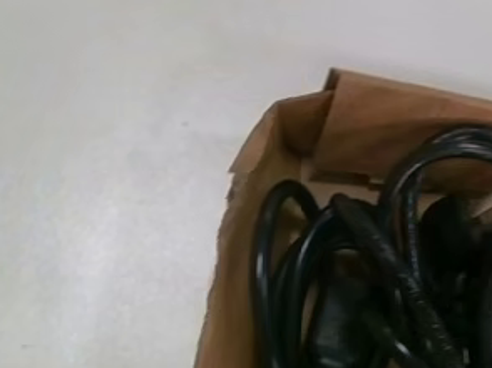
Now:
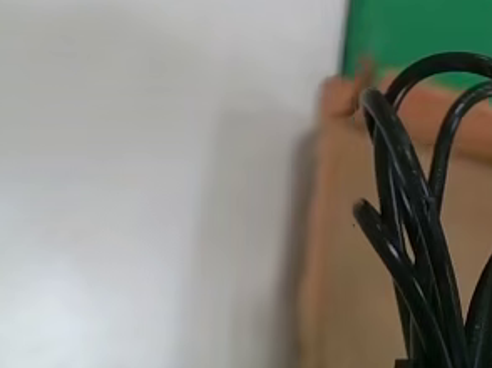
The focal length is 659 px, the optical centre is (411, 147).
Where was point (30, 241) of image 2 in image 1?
out of view
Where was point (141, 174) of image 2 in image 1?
out of view
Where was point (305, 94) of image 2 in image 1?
out of view
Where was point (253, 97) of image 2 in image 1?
out of view
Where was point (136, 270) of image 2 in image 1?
out of view
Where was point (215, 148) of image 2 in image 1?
out of view
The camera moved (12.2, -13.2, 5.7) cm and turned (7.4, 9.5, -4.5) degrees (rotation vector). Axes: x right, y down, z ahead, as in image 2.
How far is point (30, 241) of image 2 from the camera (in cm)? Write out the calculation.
Match in image 1: out of view, so can't triangulate
Depth ≈ 31.1 cm
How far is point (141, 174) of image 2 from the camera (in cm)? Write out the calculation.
Match in image 1: out of view, so can't triangulate
Depth ≈ 34.9 cm
